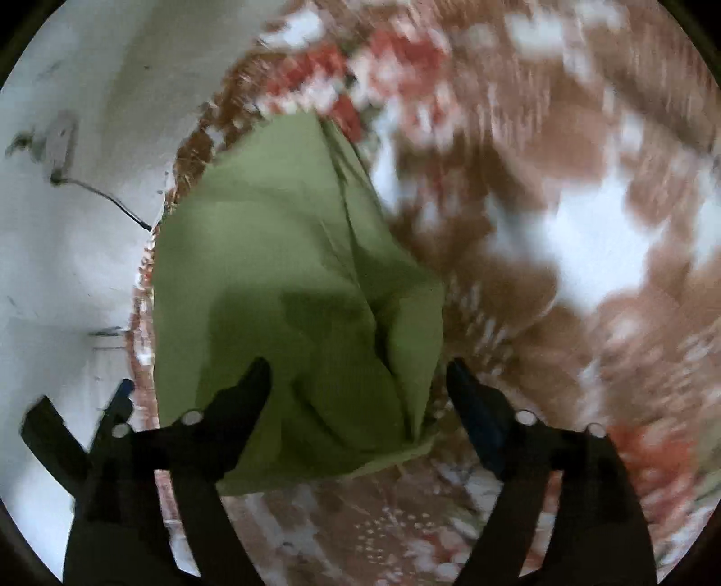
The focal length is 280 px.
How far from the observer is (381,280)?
19.8 centimetres

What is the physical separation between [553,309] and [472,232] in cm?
7.7

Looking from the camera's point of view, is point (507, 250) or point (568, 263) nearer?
point (568, 263)

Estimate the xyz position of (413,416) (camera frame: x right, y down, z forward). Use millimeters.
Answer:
(35, 80, 162)

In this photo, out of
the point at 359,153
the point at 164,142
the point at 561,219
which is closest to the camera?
the point at 561,219

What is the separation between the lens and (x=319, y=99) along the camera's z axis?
0.31 m

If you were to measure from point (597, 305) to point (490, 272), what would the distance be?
77 mm

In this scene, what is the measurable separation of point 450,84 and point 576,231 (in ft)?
0.60

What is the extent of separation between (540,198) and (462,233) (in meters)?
0.06

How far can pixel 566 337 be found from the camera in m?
0.13

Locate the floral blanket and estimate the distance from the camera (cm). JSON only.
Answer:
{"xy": [562, 225], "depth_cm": 13.9}

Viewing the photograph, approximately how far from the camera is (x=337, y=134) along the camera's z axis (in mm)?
266

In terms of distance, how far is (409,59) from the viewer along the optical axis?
0.771ft

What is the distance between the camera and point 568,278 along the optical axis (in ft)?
0.43

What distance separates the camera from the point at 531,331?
14.4 cm

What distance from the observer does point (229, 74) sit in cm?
37.6

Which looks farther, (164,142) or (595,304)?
(164,142)

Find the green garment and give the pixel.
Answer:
(287, 293)

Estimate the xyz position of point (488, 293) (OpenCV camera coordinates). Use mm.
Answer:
(84, 1, 167)
